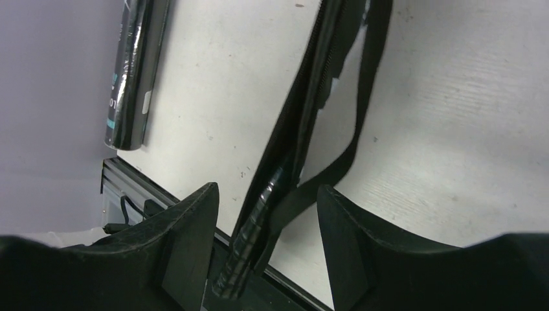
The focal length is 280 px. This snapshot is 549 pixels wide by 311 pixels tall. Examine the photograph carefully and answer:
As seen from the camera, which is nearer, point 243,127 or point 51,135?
point 243,127

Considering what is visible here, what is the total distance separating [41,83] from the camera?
21.38 inches

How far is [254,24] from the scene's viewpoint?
0.380 metres

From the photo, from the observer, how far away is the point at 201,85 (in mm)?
452

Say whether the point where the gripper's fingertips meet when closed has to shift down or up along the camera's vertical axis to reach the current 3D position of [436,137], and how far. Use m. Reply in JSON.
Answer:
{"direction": "up", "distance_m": 0.035}

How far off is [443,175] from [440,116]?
0.186 feet

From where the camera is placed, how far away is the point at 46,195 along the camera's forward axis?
0.631 m

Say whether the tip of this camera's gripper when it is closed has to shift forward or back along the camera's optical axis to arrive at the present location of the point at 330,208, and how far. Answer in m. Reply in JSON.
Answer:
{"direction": "back", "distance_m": 0.034}

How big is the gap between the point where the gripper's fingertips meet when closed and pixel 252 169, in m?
0.258

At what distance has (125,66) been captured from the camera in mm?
474

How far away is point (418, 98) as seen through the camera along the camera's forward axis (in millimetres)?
274

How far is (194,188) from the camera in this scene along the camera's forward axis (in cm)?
48.7

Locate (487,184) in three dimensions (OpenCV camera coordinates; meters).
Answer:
(0.193, 0.027, 0.249)

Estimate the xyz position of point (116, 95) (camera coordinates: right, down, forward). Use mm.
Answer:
(-275, -105, 493)

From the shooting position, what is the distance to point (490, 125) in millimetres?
244

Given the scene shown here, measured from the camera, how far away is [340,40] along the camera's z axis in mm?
171

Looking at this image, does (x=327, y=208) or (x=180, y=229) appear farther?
(x=327, y=208)

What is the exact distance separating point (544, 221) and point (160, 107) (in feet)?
1.781

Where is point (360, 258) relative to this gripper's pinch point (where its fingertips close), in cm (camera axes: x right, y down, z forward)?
(2.8, 1.1, -7.1)

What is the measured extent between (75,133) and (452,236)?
0.717 metres

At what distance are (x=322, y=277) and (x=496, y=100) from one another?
0.880 feet

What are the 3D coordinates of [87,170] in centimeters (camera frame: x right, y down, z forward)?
(-44.4, 3.8, 66.9)

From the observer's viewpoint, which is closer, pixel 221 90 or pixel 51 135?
pixel 221 90

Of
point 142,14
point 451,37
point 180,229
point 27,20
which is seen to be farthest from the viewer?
point 27,20

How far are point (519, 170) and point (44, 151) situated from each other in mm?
785

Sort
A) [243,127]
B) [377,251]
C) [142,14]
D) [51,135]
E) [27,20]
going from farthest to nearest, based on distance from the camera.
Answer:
[51,135]
[27,20]
[142,14]
[243,127]
[377,251]
